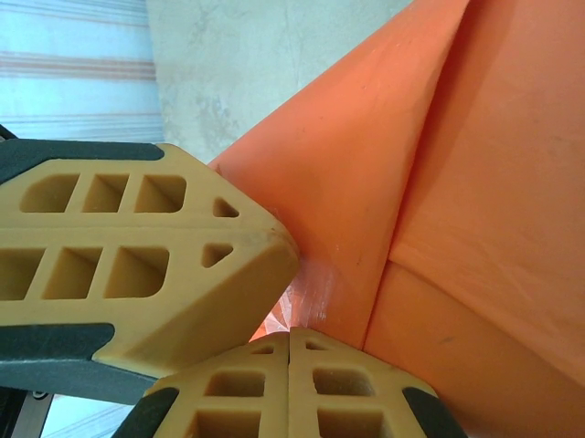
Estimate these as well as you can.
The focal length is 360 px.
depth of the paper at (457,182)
around 5 centimeters

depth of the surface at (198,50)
around 45 centimeters

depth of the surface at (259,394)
around 7 centimeters

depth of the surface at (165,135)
around 60 centimeters

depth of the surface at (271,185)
around 9 centimeters

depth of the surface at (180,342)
around 6 centimeters

